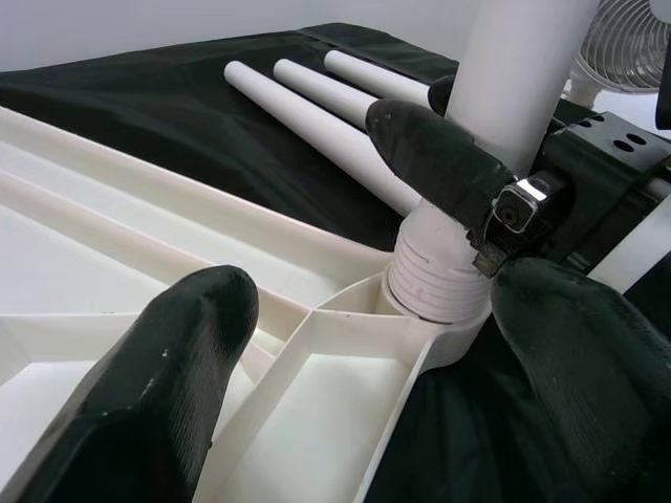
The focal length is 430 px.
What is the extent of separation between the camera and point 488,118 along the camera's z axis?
0.449ft

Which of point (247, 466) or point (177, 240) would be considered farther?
point (177, 240)

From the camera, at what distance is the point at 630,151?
0.426 feet

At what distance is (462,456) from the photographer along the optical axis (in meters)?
0.176

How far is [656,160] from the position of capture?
125mm

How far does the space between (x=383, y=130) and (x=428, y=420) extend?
0.411 feet

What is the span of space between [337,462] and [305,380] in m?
0.037

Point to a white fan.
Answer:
(629, 47)

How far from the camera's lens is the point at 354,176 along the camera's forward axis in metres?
0.326

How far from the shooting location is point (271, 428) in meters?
0.175

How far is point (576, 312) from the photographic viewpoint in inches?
2.87

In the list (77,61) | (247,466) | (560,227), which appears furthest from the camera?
(77,61)

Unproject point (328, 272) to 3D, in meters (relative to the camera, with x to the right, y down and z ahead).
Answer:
(-0.007, 0.013, 0.250)

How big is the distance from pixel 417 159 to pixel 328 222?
0.152 meters

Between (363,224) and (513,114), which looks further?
(363,224)

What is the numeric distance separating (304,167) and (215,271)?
26.8cm

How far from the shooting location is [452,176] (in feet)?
0.452

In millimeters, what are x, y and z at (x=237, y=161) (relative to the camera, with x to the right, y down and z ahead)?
(-82, -72, 340)
